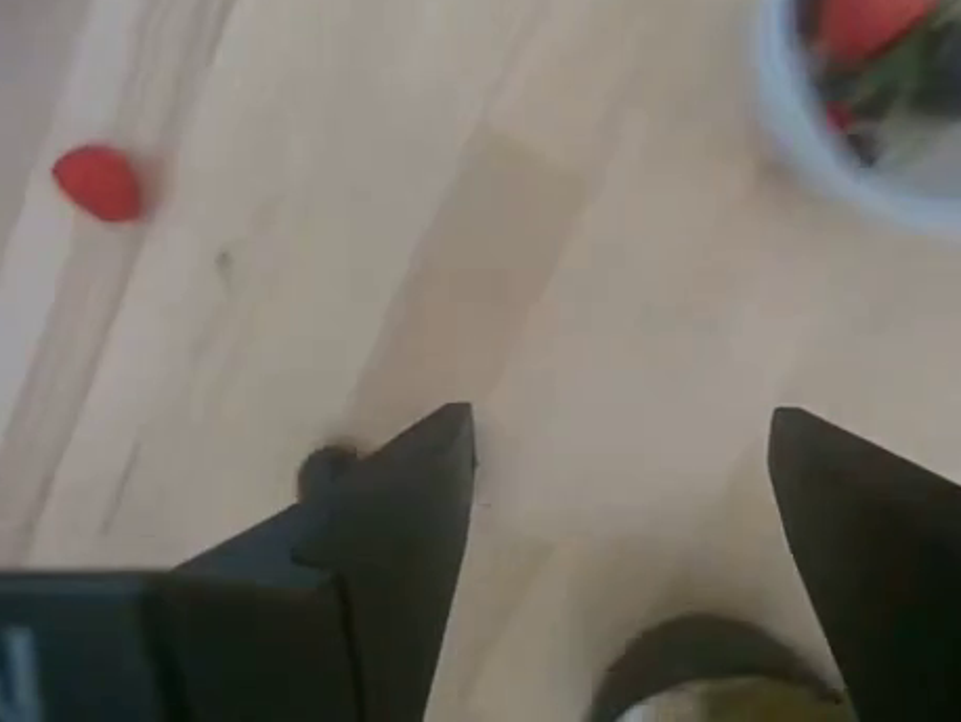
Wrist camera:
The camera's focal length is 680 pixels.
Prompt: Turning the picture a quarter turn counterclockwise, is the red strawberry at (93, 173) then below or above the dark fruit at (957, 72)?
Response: below

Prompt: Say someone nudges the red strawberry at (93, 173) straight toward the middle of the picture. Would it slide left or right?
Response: right

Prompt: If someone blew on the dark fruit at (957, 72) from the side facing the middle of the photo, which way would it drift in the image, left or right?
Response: right

